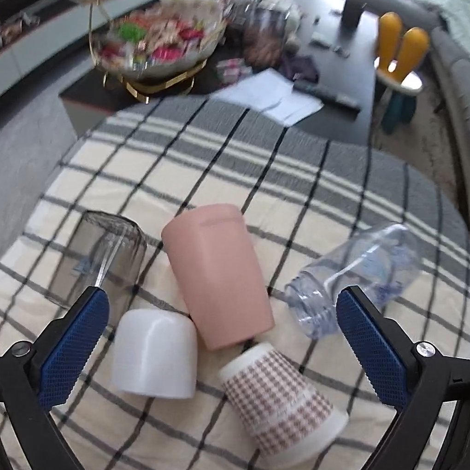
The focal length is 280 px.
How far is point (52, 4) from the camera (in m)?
1.17
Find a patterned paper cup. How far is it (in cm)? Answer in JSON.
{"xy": [280, 396], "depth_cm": 15.8}
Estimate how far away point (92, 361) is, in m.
0.21
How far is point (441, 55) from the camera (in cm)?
112.3
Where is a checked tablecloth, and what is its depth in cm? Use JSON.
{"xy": [263, 178], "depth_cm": 32.2}
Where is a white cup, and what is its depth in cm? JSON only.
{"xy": [154, 354], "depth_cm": 16.9}
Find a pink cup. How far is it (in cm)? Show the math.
Pixel: (217, 276)
Opposite edges: (194, 208), (244, 342)
Size in the image = √((244 − 194)² + (342 − 208)²) = 143 px
Real size ≈ 10.7 cm
Depth = focal length × real size / size in the image = 280 × 10.7 / 143 = 21.0 cm
